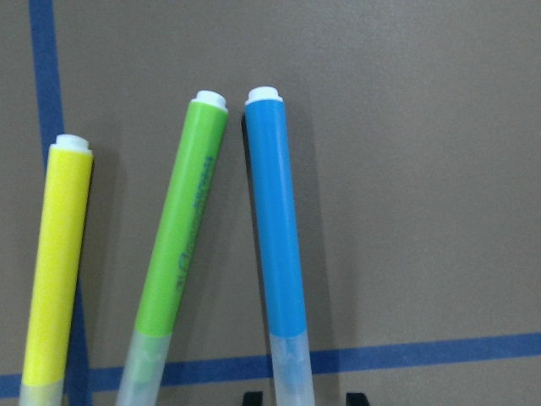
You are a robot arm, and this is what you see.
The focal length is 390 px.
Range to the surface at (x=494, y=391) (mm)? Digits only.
168
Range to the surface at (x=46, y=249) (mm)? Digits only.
153
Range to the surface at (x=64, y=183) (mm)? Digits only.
153
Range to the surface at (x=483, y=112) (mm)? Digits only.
167
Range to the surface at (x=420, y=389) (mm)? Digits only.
168
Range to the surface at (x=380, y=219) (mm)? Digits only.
167
